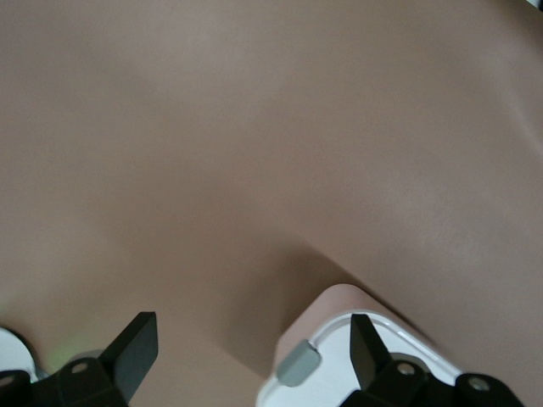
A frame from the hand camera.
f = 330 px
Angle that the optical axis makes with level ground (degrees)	77 degrees
